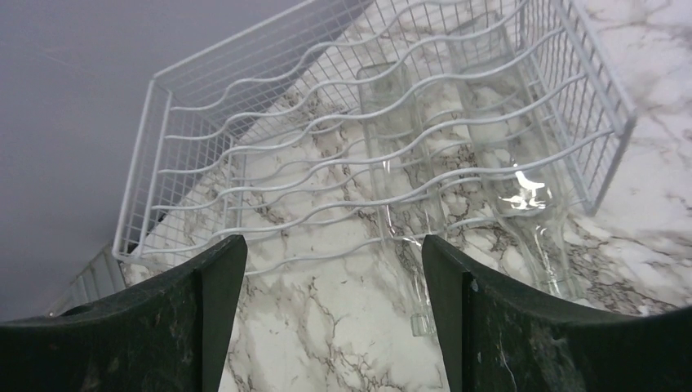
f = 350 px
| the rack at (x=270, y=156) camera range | 471 mm |
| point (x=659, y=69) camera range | 313 mm |
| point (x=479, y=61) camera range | 393 mm |
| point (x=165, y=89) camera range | 386 mm |
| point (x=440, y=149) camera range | 367 mm |
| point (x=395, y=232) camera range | 356 mm |
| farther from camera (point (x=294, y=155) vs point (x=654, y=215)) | point (x=294, y=155) |
